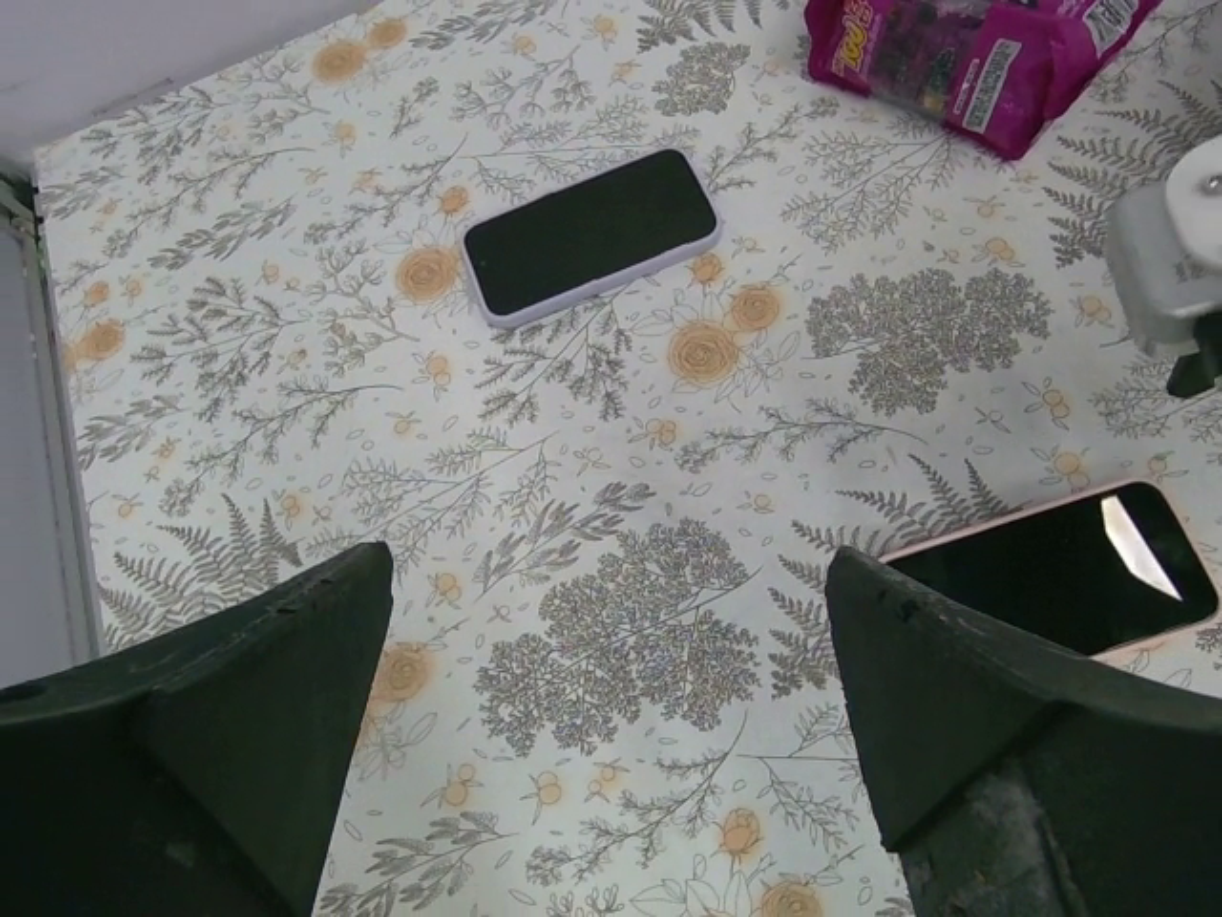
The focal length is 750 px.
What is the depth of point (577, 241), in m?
0.447
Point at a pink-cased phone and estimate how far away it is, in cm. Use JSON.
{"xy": [1060, 570], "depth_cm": 35.2}
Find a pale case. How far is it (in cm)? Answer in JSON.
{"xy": [592, 234], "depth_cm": 44.7}
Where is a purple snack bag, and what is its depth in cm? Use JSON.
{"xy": [974, 58], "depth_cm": 40.1}
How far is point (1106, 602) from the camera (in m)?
0.346
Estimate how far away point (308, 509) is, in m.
0.428
